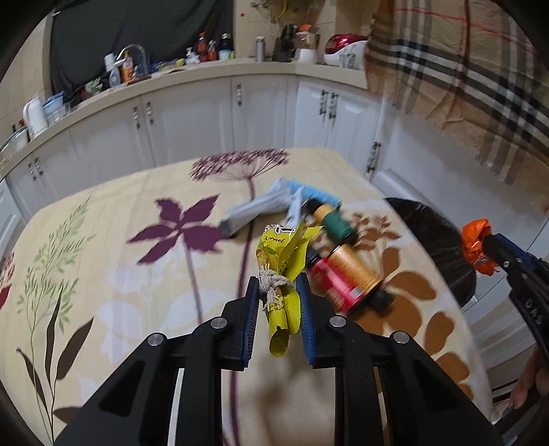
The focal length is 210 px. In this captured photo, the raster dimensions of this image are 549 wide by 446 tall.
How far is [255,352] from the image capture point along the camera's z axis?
13.8 cm

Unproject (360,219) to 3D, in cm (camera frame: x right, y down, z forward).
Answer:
(10.1, -1.3, 24.1)

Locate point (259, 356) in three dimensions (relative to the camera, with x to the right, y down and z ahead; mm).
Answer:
(-14, 94, 136)

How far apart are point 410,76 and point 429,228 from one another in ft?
1.255

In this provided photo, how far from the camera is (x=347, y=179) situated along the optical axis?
0.998 ft

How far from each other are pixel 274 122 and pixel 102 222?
102.5 centimetres

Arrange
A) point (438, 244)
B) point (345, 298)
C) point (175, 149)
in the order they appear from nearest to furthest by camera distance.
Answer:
point (345, 298), point (438, 244), point (175, 149)

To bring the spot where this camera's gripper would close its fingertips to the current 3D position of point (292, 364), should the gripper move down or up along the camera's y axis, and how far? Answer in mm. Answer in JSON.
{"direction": "down", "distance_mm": 64}

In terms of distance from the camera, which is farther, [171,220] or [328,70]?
[328,70]

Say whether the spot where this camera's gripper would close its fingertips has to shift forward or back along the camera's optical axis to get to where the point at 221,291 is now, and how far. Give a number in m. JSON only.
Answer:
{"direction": "forward", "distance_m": 0.043}

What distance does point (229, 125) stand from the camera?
96.3cm

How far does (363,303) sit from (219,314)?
120 mm

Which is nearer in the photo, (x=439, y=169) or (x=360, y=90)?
(x=439, y=169)

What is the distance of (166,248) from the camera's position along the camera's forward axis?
204 millimetres

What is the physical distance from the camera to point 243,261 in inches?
7.77

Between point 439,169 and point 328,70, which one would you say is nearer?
point 439,169

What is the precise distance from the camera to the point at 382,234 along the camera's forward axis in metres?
0.225

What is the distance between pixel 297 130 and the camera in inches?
42.61

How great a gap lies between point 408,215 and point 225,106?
92.3cm

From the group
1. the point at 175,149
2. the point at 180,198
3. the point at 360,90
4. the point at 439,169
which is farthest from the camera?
the point at 175,149

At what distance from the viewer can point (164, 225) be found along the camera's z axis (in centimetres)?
22.8

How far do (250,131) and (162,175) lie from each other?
0.842 meters

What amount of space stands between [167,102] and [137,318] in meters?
0.976

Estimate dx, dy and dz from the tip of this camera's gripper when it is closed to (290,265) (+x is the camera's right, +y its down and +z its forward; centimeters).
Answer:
(0.8, -1.4, -0.5)

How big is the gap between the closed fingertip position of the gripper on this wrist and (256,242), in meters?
0.089

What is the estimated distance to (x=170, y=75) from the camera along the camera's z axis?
0.647 m

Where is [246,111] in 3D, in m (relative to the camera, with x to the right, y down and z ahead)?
(-0.157, -0.601, 0.941)
